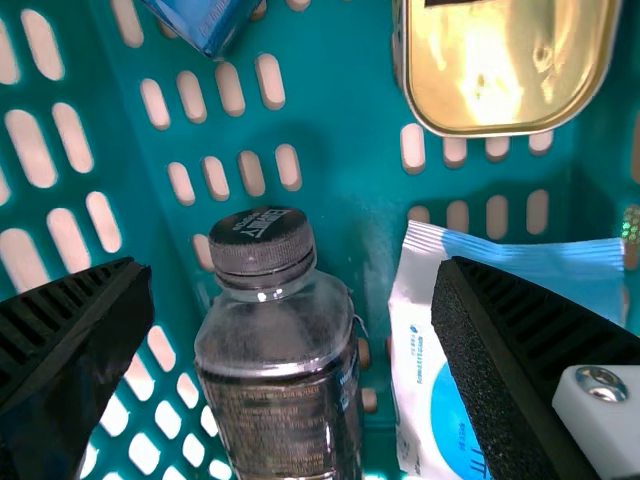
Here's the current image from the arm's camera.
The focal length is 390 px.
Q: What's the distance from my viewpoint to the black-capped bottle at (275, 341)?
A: 5.7 inches.
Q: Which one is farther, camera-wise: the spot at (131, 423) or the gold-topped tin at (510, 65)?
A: The spot at (131, 423).
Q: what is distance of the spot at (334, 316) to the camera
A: 6.1 inches.
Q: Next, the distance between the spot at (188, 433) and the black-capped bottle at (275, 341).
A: 4.1 inches.
